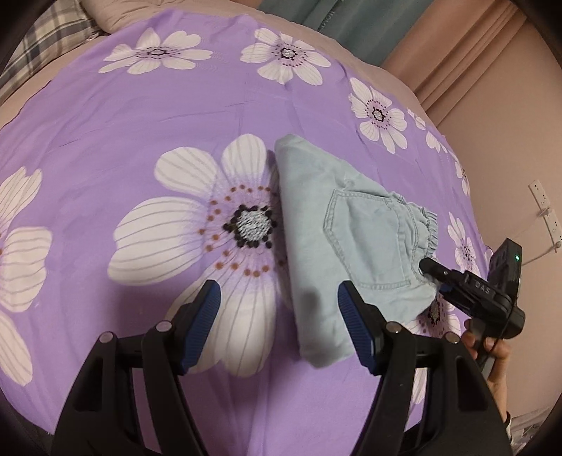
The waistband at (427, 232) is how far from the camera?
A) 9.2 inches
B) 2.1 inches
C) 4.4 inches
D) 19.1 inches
A
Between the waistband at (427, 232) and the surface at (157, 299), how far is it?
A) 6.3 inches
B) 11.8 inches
B
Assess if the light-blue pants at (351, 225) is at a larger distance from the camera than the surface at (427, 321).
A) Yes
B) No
B
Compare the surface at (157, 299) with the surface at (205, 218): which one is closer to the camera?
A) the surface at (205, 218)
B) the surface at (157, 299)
B
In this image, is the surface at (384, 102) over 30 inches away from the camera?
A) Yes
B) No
B
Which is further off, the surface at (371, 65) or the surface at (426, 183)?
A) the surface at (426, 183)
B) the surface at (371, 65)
B
